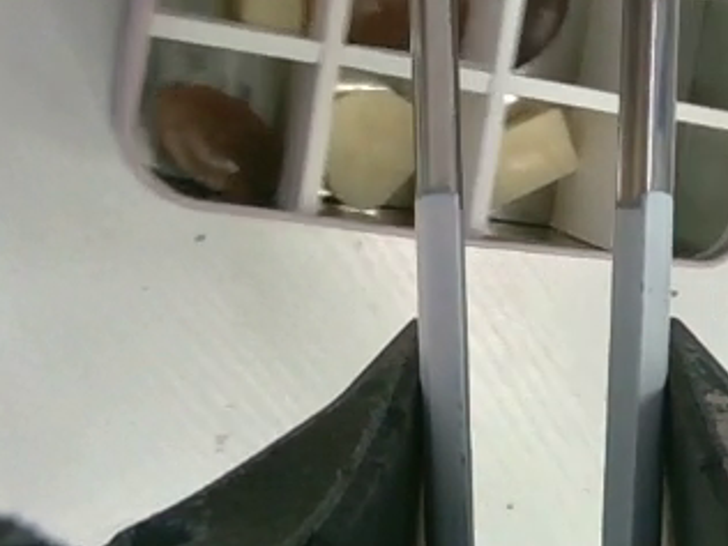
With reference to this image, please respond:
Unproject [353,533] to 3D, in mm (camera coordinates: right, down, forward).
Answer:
(0, 20, 79)

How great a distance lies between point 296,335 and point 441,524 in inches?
7.76

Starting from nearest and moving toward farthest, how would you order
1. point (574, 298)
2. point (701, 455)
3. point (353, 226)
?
1. point (701, 455)
2. point (353, 226)
3. point (574, 298)

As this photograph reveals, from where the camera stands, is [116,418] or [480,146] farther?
[116,418]

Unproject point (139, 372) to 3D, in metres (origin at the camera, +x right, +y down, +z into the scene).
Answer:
(-0.061, 0.027, 0.302)

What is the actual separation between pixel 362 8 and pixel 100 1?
71 millimetres

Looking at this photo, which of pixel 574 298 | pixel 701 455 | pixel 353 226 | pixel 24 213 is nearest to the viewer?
pixel 701 455

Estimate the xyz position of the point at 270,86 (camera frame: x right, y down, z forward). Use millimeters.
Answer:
(-25, -53, 287)

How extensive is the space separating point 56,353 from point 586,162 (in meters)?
0.159

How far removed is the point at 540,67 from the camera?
11.71 inches

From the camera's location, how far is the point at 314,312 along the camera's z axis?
1.029 feet

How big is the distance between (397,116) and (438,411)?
0.580 feet

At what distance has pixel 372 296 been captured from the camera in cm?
31.8

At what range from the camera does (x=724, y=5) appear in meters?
0.297

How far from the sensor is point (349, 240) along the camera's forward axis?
0.313 meters

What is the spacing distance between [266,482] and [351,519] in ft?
0.043

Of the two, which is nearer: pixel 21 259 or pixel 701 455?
pixel 701 455

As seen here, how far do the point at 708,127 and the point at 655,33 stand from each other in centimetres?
19.5

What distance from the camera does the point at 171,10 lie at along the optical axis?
26.2cm

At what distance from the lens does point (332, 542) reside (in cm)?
7.4

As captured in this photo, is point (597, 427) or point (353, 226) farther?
point (597, 427)

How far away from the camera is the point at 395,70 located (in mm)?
265

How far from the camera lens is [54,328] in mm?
294
